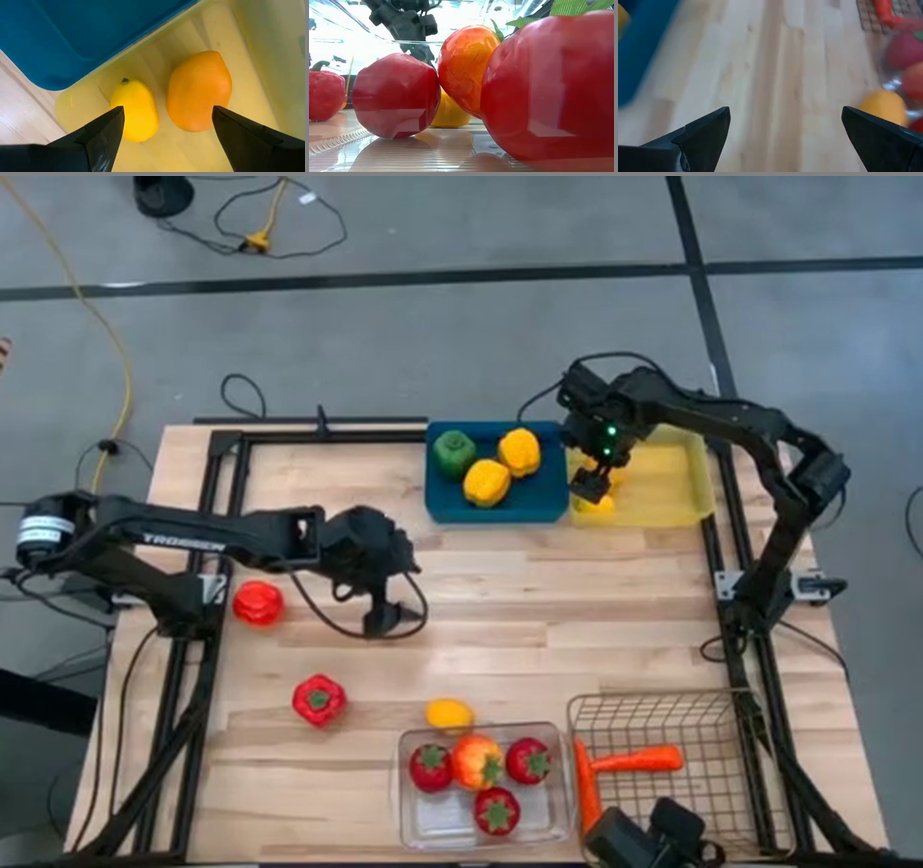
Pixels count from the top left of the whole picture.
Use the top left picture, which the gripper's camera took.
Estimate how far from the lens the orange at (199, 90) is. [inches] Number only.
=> 4.8
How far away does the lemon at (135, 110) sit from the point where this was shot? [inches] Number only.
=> 5.5
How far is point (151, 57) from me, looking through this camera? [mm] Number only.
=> 171
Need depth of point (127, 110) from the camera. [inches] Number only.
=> 5.5
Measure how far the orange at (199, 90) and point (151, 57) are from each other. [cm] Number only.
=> 7.2
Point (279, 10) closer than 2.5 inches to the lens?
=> nope
